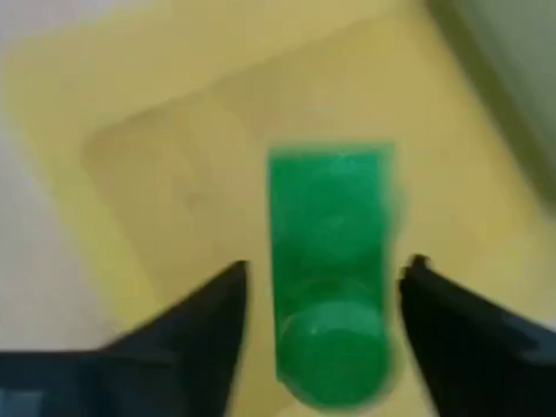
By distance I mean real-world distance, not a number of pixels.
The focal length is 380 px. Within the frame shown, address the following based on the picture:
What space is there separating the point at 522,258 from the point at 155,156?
0.686ft

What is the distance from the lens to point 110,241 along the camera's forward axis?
0.17 meters

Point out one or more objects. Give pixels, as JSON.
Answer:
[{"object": "green block", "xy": [330, 272]}]

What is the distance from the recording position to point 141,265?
0.571ft

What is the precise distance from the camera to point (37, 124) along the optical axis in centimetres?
17.6

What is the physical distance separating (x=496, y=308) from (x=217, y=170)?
0.14m

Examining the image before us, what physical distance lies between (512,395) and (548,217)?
211 millimetres

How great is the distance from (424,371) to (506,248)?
164 mm

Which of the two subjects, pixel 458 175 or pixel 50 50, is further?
pixel 458 175

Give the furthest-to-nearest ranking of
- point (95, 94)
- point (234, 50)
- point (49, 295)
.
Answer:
point (234, 50), point (95, 94), point (49, 295)

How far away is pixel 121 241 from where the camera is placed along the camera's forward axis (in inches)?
6.85

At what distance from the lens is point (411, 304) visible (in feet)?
0.31

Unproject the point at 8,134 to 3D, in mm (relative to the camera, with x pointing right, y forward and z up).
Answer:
(-123, 172, 34)

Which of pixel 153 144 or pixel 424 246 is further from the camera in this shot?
pixel 424 246

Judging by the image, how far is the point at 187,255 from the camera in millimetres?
179

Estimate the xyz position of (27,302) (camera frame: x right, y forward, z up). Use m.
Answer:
(-0.108, 0.161, -0.041)

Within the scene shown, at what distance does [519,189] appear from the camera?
0.23 m

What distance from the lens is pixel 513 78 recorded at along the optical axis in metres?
0.22
